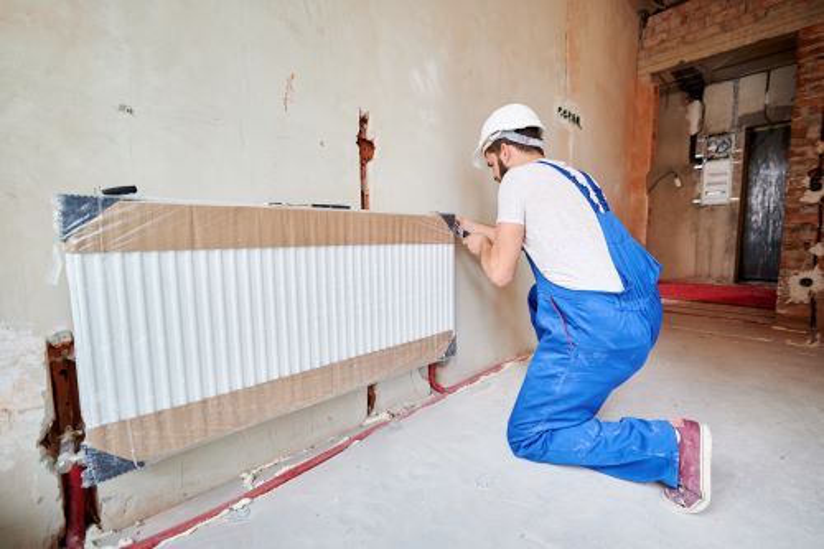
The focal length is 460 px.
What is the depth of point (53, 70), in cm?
110.0
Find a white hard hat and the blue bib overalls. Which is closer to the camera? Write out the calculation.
White hard hat: at (506, 129), depth ≈ 161.5 cm
Blue bib overalls: at (594, 365), depth ≈ 141.5 cm
Depths: 141.5 < 161.5
Closer: blue bib overalls
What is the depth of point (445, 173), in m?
2.047
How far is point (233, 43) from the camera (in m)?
1.356
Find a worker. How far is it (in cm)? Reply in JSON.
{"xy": [580, 319], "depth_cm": 141.9}
